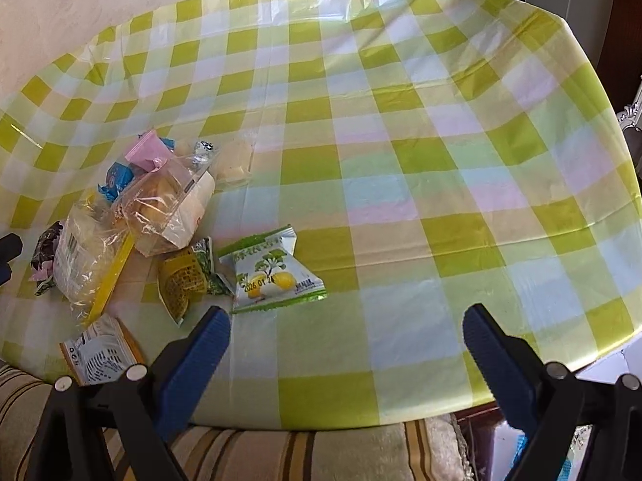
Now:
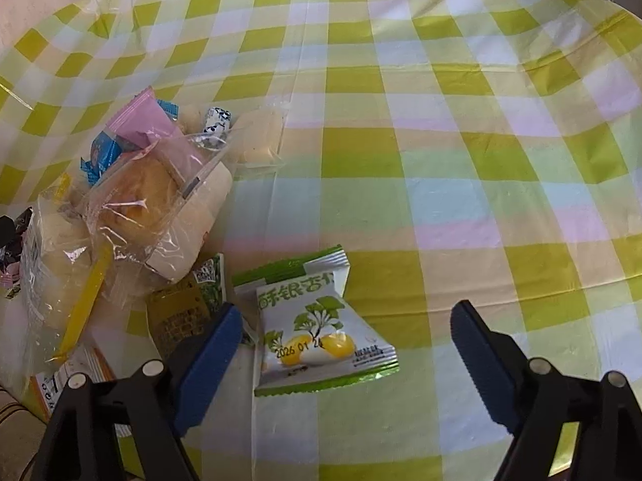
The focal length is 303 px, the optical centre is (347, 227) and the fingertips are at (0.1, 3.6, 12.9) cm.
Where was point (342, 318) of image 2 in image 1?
[285, 261]
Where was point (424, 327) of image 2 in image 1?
[353, 276]
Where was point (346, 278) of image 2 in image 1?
[294, 244]
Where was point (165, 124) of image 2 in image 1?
[166, 153]
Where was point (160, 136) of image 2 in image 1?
[163, 161]
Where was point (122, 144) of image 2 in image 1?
[133, 170]
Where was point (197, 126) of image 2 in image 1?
[188, 156]
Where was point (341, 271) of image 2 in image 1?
[289, 238]
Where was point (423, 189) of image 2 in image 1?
[356, 185]
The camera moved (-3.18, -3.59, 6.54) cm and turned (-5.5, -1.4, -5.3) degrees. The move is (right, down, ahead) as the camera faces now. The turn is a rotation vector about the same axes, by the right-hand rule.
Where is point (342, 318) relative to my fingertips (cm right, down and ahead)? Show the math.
Same point in image 1: (285, 261)
Lens distortion: small
With the camera's turn undone = (285, 261) rotated by (5.5, 1.4, 5.3) degrees = (291, 226)
Disparity in y = 226 - 318 = -92 px
Pixels from centre = 226 - 227 = -1 px
Depth = (focal length × move down - pixels from centre × move ahead) / disparity = (303 × (-3.59) - (-1) × 6.54) / (-92) = (-1087.77 - (-6.54)) / (-92) = -1081.23 / (-92) = 11.8 cm
Right of the camera = (x - centre x) × depth / focal length = (342 - 347) × 11.8 / 303 = -0.2 cm
Down from the camera = (y - centre y) × depth / focal length = (318 - 227) × 11.8 / 303 = 3.5 cm
From the fingertips = (right, down, depth) - fingertips = (-0.2, 3.5, 11.8) - (0.1, 3.6, 12.9) = (-0.3, -0.1, -1.1) cm
Between the fingers? yes
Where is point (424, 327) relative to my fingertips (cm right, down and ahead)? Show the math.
Same point in image 1: (353, 276)
Lens distortion: small
With the camera's turn undone = (353, 276) rotated by (5.5, 1.4, 5.3) degrees = (357, 247)
Disparity in y = 247 - 327 = -80 px
Pixels from centre = 247 - 227 = 20 px
Depth = (focal length × move down - pixels from centre × move ahead) / disparity = (303 × (-3.59) - 20 × 6.54) / (-80) = (-1087.77 - 130.8) / (-80) = -1218.57 / (-80) = 15.2 cm
Right of the camera ≈ 4.1 cm
Down from the camera ≈ 5.4 cm
From the fingertips = (right, down, depth) - fingertips = (4.1, 5.4, 15.2) - (0.1, 3.6, 12.9) = (4.0, 1.8, 2.3) cm
Between the fingers? no
